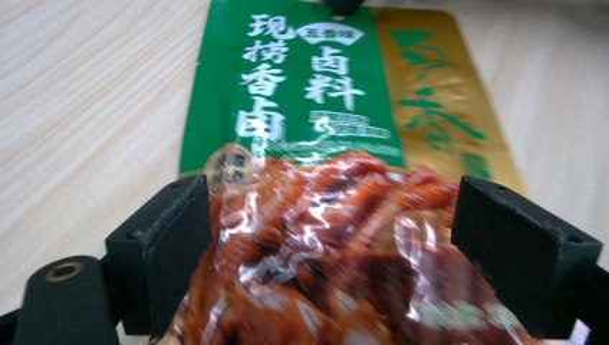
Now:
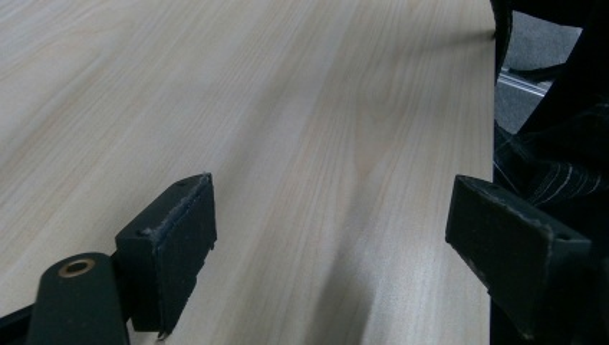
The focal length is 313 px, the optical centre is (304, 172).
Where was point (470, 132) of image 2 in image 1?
out of view
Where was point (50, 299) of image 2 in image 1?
on the gripper
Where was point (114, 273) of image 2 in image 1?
on the gripper
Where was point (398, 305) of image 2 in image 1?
out of view
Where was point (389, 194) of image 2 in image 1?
out of view
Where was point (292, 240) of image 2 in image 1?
out of view
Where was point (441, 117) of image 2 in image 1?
out of view
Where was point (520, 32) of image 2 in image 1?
out of view
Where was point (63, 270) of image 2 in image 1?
on the gripper
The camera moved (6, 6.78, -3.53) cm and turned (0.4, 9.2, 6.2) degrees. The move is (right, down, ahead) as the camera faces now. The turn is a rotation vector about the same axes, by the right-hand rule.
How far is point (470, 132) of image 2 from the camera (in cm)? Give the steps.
Same point in image 1: out of view, so can't triangulate
Estimated depth ~ 18.5 cm
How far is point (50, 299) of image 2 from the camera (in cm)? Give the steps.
Same point in image 1: it moves with the camera, so can't triangulate
Estimated depth ~ 5.3 cm
